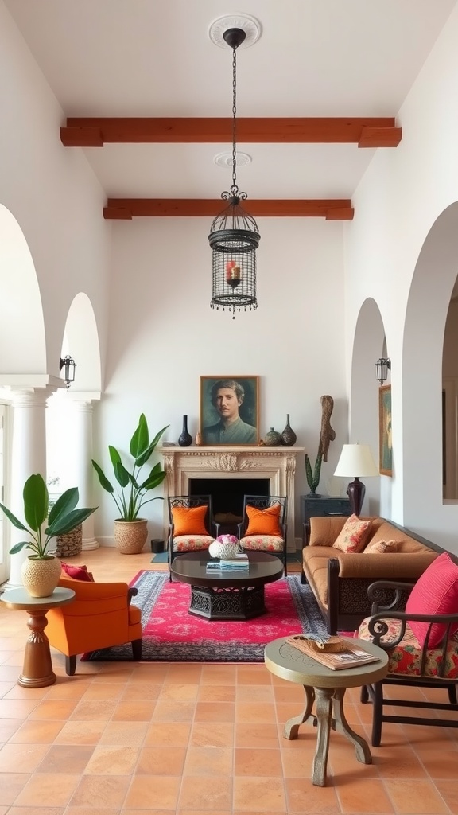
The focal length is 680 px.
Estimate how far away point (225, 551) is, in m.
6.383
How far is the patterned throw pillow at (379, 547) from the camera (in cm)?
545.3
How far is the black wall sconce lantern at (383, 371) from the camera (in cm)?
785.9
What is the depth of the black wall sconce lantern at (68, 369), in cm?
738.3
